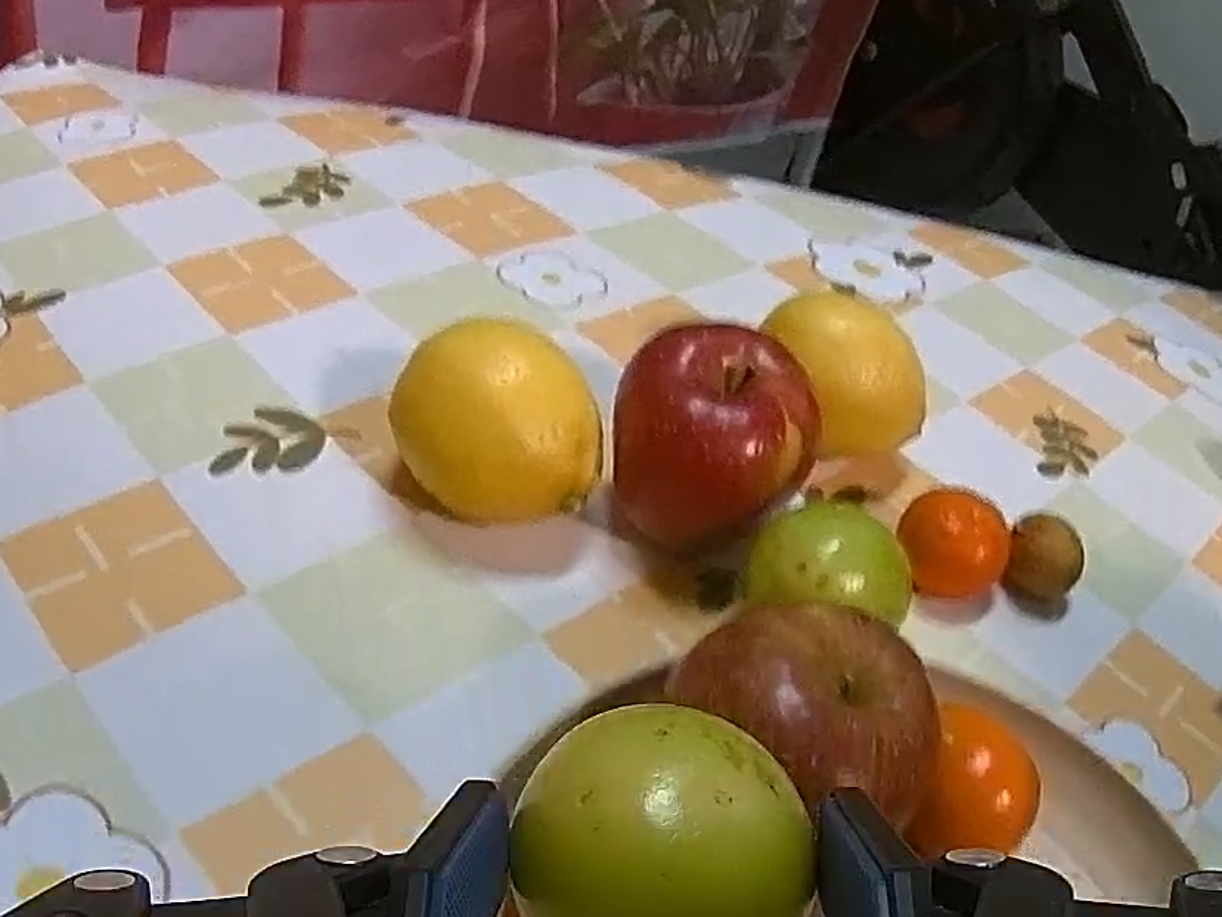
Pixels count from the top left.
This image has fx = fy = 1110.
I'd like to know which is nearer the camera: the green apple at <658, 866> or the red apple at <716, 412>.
green apple
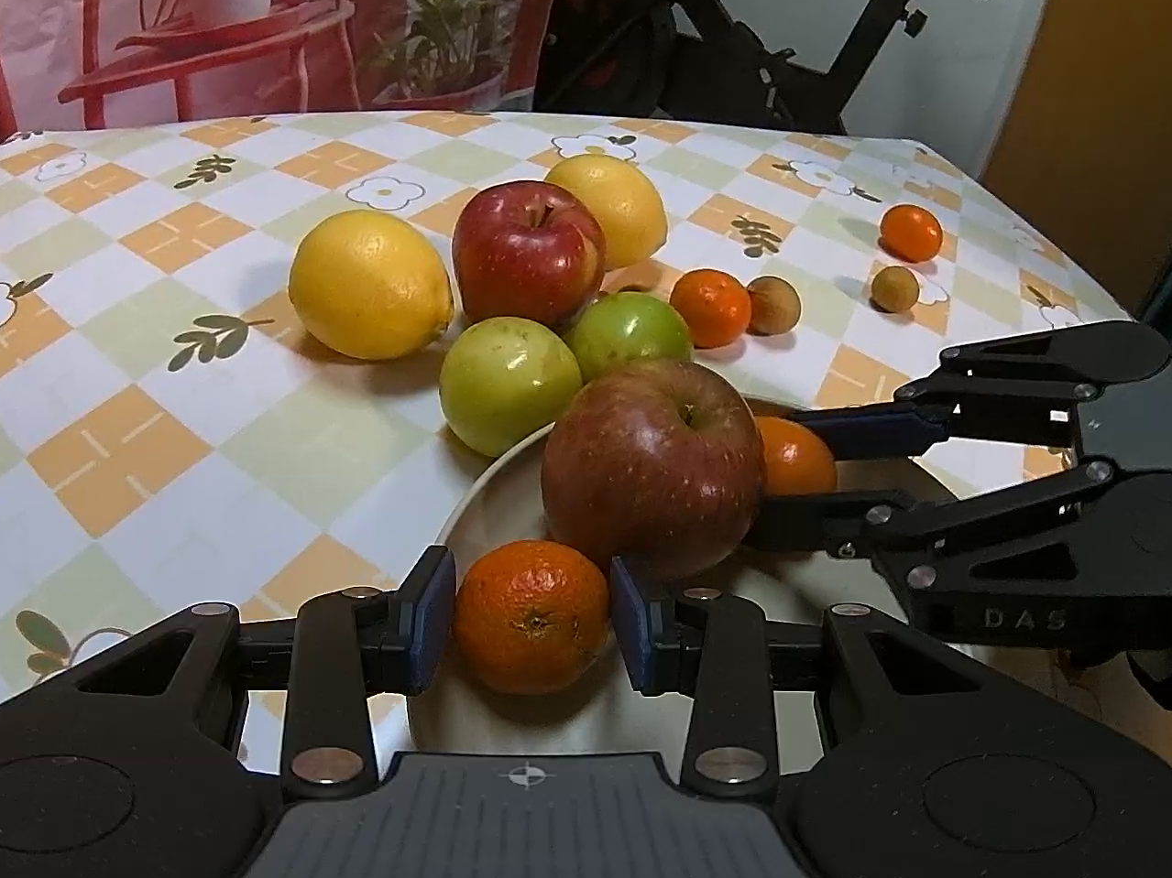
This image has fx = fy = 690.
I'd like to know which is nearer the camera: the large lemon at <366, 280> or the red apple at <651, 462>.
red apple
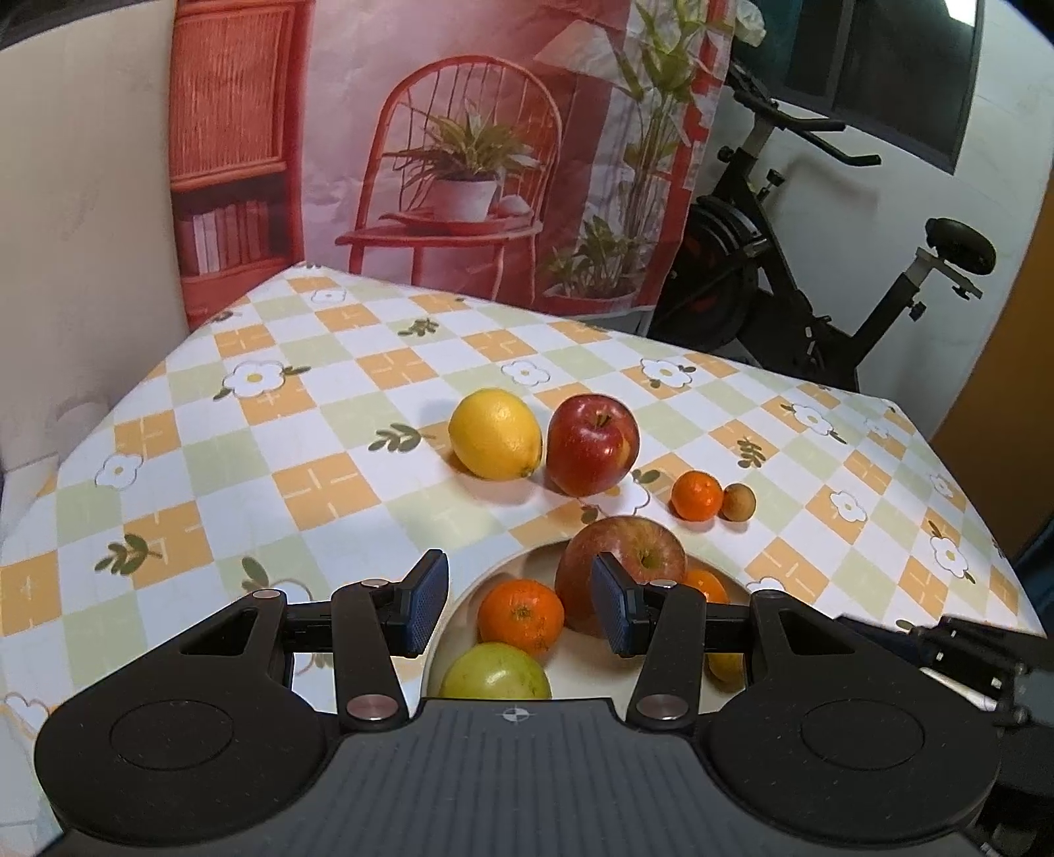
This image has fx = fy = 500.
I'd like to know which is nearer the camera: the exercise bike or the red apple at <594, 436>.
red apple
